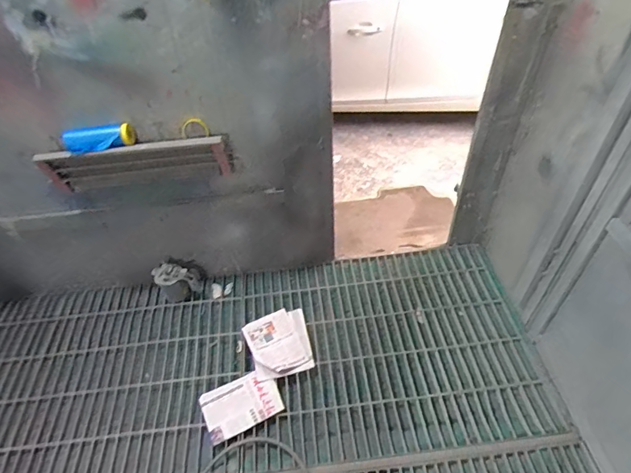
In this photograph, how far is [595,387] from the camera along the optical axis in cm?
133.3

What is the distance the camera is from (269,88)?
4.642 ft

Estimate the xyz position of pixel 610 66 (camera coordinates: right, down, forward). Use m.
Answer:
(0.791, -0.455, 1.120)

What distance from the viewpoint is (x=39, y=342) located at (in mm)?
1890

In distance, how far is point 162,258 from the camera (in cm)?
189.7

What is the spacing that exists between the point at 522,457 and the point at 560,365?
35.2cm

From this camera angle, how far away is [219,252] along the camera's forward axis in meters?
1.910

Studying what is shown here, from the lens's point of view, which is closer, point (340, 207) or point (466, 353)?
point (466, 353)

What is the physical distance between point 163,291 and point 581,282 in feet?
5.607

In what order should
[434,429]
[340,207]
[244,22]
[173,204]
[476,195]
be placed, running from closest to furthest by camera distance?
[244,22] → [434,429] → [173,204] → [476,195] → [340,207]

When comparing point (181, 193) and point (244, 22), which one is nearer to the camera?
point (244, 22)

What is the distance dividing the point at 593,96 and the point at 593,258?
0.480 metres

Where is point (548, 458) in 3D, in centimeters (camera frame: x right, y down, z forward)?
(76.6, 72.9, 137.1)

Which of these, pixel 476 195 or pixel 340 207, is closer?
pixel 476 195

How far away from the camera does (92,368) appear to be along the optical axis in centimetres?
174.3

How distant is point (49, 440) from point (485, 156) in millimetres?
1979

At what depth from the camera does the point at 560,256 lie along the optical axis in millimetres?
1441

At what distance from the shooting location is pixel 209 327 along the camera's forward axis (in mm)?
1924

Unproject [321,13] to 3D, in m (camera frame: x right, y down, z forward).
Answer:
(0.018, -0.671, 1.259)

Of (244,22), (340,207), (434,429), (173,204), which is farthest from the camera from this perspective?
(340,207)

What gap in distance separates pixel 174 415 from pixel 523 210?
5.196 feet

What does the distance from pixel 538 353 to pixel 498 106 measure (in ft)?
3.121

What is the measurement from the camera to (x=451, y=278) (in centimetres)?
194.7
